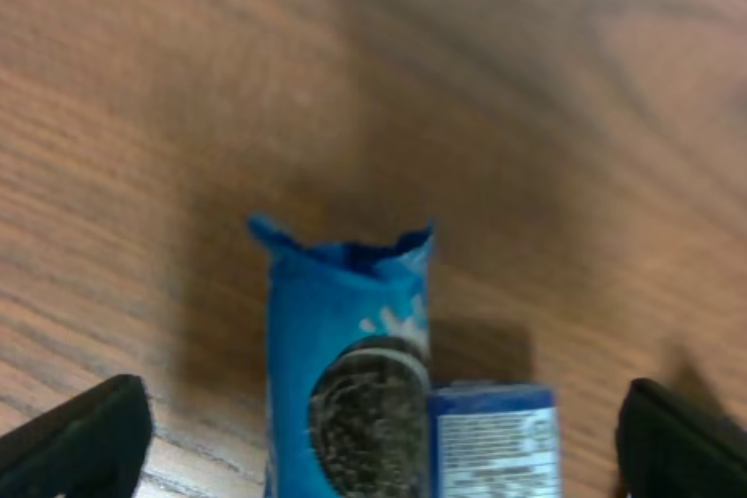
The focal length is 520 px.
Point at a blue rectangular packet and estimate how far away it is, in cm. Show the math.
Position in the image: (349, 326)
Opposite edges: (269, 363), (426, 363)
Apparent size = 426 - 269 = 157 px
Actual size: about 3.9 cm
Distance from the camera = focal length * actual size / apparent size = 520 * 3.9 / 157 = 12.9 cm
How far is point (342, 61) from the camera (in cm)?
17.9
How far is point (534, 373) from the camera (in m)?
0.173
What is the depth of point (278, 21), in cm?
17.7
